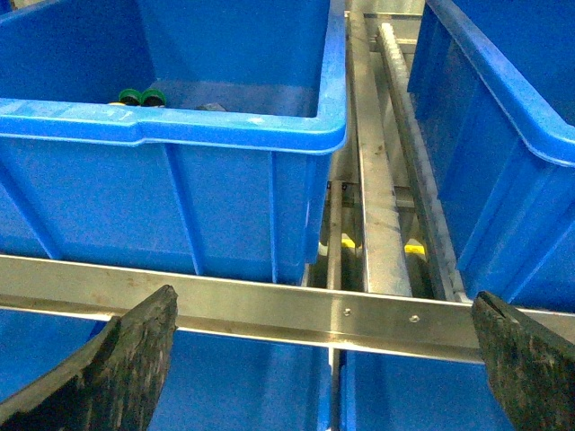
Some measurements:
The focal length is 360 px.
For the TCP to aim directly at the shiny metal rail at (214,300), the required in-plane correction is 65 mm left and 124 mm down.
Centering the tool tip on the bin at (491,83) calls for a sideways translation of 143 mm right.
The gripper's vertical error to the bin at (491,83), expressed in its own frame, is 25 mm up.
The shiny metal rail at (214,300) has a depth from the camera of 278 mm.
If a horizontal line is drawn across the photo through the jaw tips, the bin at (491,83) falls above it.
